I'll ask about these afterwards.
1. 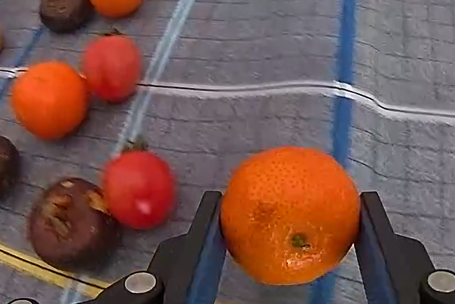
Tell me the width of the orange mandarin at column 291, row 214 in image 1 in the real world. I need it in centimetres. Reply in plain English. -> Probably around 3.7 cm.
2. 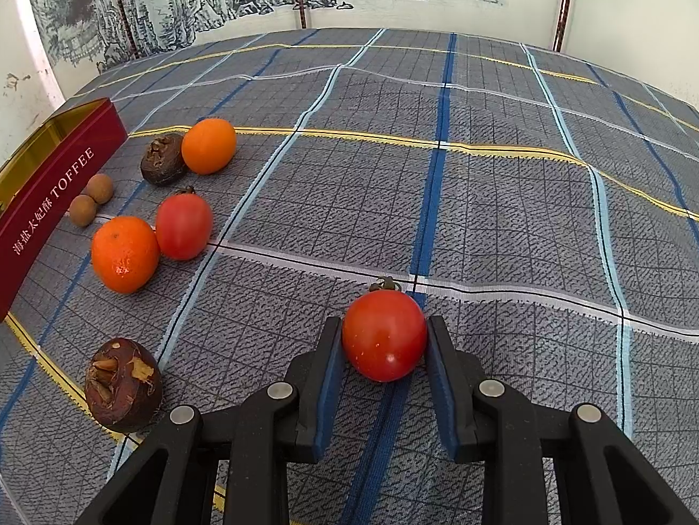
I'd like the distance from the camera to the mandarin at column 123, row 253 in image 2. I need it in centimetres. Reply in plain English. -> It's roughly 12.2 cm from the lens.
